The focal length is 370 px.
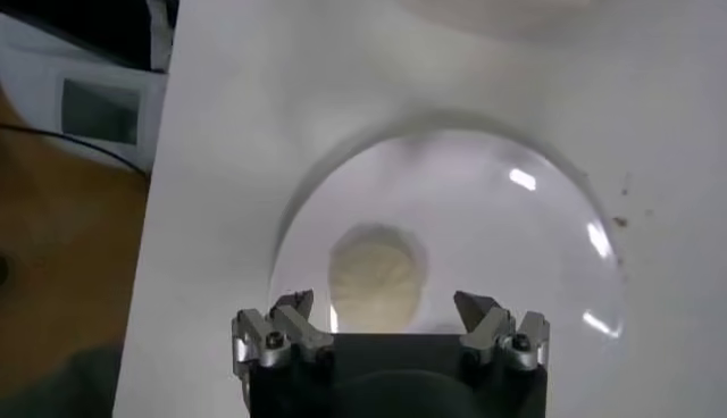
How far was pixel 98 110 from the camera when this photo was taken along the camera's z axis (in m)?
0.841

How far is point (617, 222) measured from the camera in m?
0.360

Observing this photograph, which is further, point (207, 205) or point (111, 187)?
point (111, 187)

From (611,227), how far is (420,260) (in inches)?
7.55

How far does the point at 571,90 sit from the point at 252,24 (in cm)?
31.2

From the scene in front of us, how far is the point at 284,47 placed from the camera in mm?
346

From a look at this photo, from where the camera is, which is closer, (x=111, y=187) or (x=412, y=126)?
(x=412, y=126)

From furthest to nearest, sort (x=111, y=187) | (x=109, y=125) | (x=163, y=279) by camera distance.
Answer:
1. (x=111, y=187)
2. (x=109, y=125)
3. (x=163, y=279)

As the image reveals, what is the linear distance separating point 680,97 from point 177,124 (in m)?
0.487

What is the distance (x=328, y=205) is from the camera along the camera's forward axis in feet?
1.070

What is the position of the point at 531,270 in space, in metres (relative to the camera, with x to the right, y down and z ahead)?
(0.154, 0.057, 0.350)

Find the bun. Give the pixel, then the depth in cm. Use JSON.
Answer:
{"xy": [377, 276], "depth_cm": 33.9}

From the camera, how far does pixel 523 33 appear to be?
1.173 feet

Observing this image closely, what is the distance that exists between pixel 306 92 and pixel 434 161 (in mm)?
135

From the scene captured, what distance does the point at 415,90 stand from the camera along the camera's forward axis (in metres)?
0.351

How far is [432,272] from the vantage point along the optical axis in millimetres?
345

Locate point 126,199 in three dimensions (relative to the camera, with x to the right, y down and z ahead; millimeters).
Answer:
(-671, -31, 1028)

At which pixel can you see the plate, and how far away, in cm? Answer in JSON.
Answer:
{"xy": [512, 250], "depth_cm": 34.9}

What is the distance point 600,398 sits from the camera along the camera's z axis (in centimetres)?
35.7
